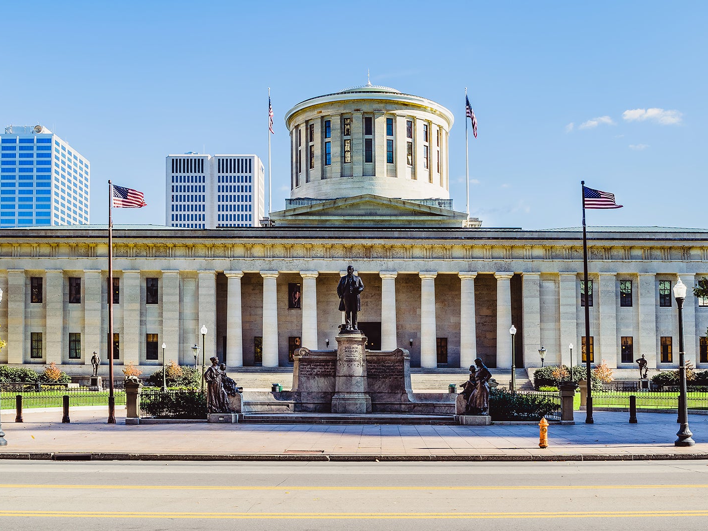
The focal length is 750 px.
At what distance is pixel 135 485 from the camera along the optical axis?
14581mm

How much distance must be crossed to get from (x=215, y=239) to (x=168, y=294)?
592cm

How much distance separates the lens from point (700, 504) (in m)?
12.5

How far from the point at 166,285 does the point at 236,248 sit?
251 inches

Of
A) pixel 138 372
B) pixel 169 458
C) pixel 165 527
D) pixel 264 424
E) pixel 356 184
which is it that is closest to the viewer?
pixel 165 527

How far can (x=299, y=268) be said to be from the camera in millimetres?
61353

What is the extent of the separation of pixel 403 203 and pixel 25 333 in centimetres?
3448

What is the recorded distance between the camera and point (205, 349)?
59.8 m

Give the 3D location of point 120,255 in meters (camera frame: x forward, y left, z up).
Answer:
(61.62, 19.04, 0.80)

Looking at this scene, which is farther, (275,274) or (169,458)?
(275,274)

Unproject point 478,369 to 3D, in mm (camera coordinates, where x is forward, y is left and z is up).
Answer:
(27460, -4561, -3817)

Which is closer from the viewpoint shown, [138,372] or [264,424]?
[264,424]

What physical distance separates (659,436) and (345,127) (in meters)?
56.2

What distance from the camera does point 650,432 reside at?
25.3 meters

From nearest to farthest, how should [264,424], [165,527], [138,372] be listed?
1. [165,527]
2. [264,424]
3. [138,372]

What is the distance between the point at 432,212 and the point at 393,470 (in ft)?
182

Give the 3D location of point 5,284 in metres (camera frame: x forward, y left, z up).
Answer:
(61.78, 28.46, -1.52)

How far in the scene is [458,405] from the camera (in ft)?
92.9

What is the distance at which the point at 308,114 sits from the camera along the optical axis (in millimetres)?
77173

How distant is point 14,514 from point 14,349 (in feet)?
178

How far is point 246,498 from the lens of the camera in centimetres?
1317

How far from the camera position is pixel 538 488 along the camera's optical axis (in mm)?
14158

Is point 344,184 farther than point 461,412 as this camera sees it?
Yes
